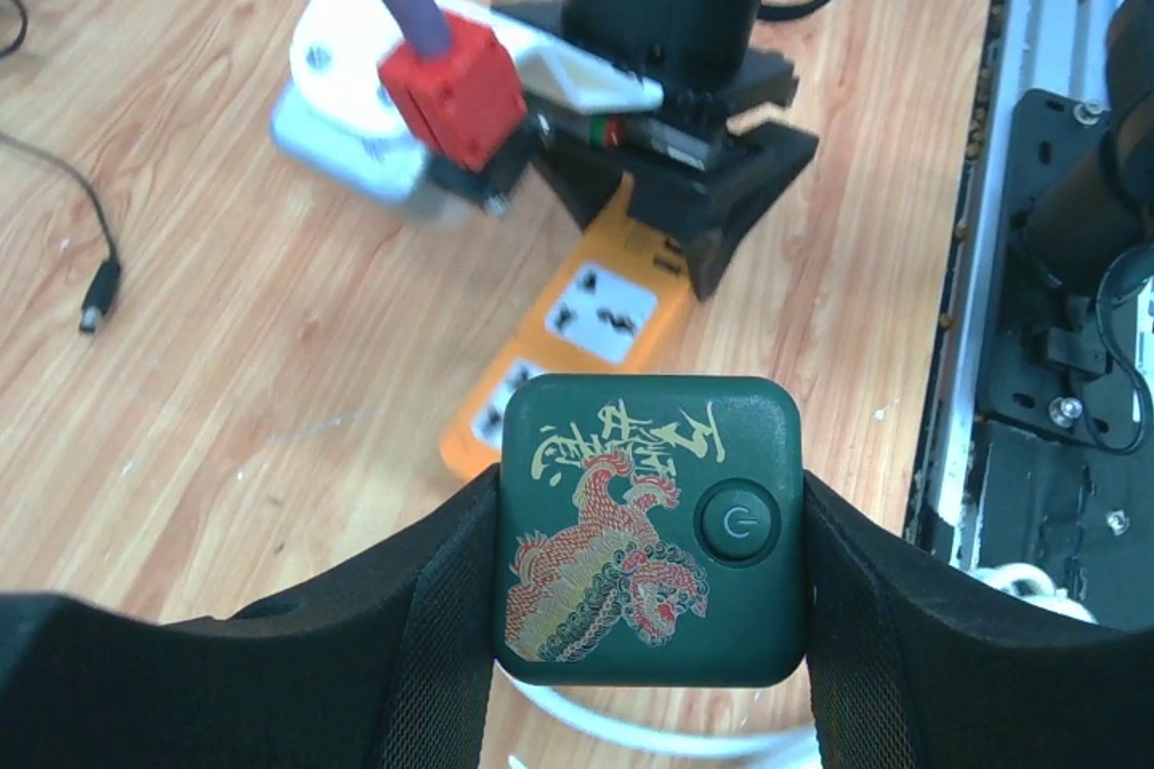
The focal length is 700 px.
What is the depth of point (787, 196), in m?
0.34
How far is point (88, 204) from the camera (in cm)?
29.3
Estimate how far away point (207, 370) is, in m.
0.28
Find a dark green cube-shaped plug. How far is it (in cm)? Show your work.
Pixel: (654, 596)
Edges: (651, 684), (655, 376)
Size in pixels = sqrt((655 - 651)^2 + (684 - 376)^2) = 308 px
True size: about 5.1 cm
Distance = focal length * true size / size in pixels = 700 * 5.1 / 308 = 11.6 cm
